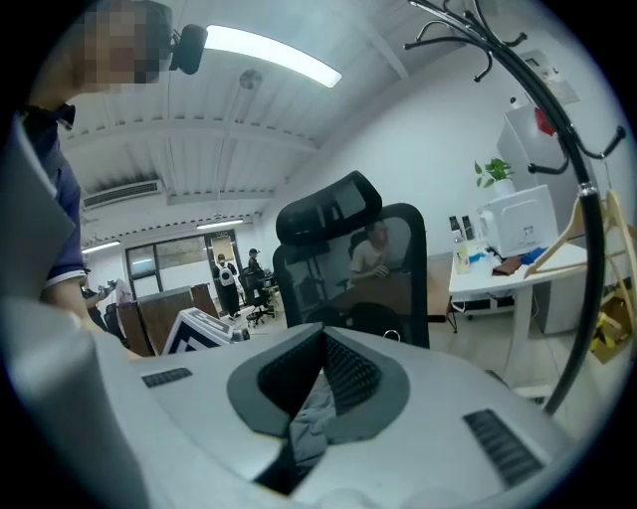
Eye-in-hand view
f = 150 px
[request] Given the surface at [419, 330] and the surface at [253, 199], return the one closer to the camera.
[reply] the surface at [419, 330]
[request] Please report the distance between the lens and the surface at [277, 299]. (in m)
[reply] 2.91 m
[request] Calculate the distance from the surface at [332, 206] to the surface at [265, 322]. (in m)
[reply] 2.84 m
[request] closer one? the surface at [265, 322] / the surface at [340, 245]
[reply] the surface at [340, 245]
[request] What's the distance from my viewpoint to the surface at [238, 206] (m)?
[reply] 3.55 m
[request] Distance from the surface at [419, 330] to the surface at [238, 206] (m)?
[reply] 4.26 m
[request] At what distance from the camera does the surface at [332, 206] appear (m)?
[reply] 0.44 m
